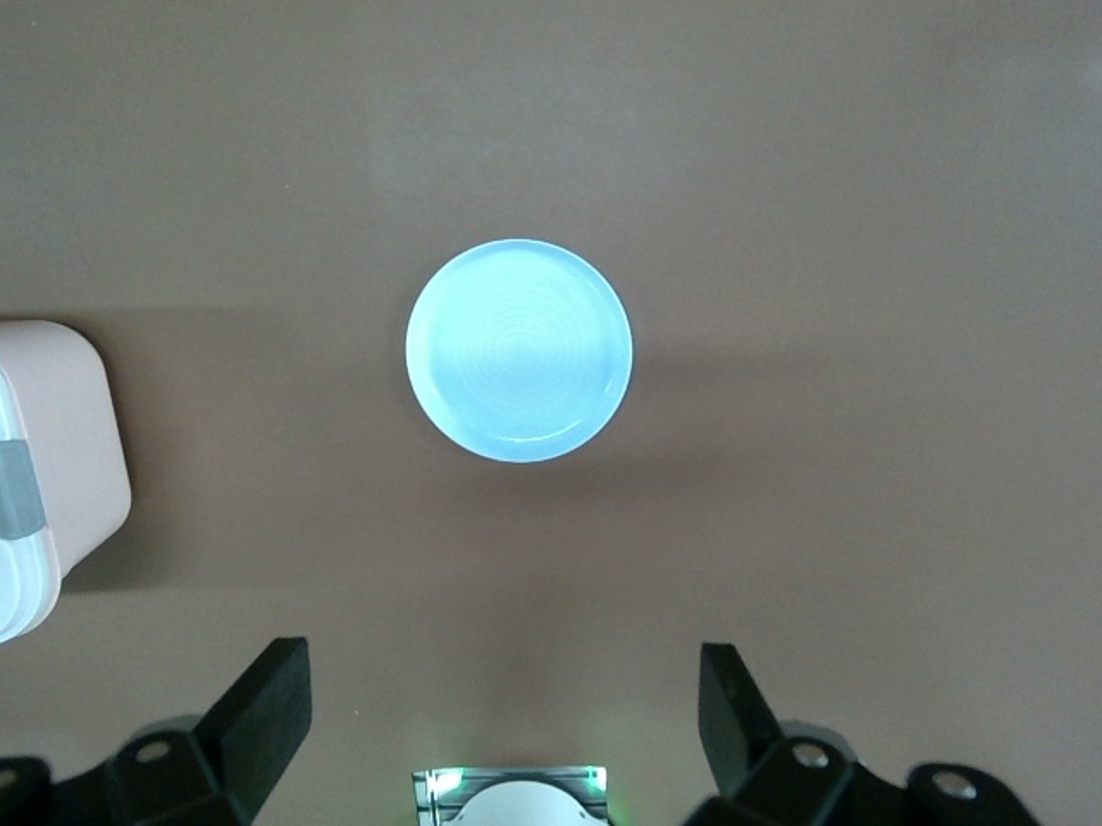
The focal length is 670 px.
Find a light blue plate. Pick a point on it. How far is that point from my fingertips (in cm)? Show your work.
Where the fingertips would meet: at (511, 658), depth ~ 16.4 cm
Light blue plate: at (519, 336), depth ~ 55.5 cm
Forward = object depth - fingertip depth = 55.5 - 16.4 = 39.1 cm
Right of the fingertips ~ -1.9 cm
Down from the fingertips ~ -12.6 cm
Total distance = sqrt(forward**2 + right**2 + down**2) = sqrt(39.1**2 + (-1.9)**2 + (-12.6)**2) = 41.1 cm
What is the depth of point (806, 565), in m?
0.616
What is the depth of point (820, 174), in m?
0.524
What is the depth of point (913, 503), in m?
0.599
